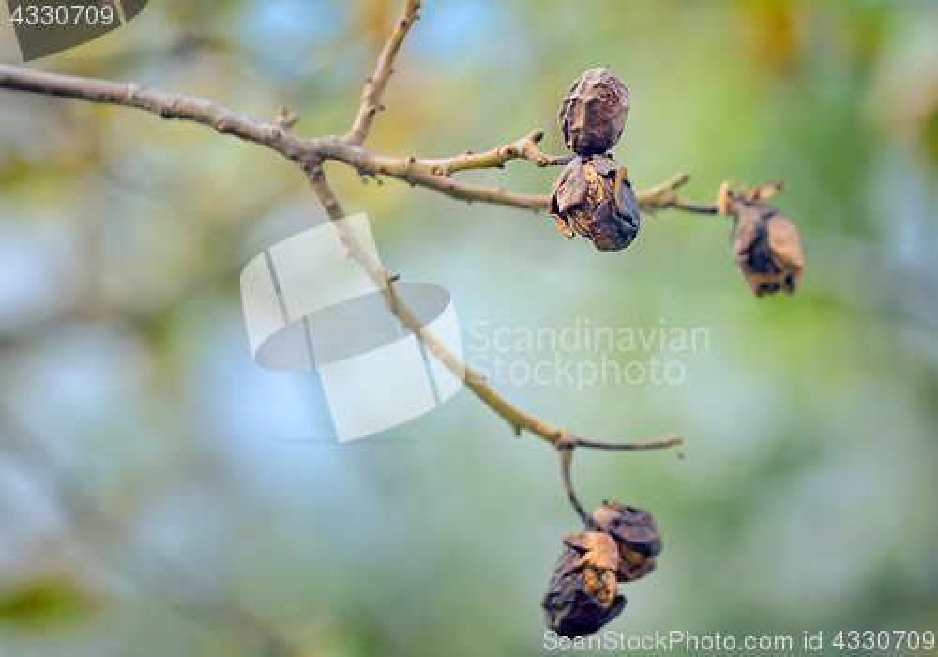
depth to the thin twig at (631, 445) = 15.7 in
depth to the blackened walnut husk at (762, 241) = 16.8 in
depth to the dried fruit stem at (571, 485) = 15.6 in
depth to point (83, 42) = 23.4 in
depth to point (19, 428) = 25.0 in
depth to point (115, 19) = 24.5 in
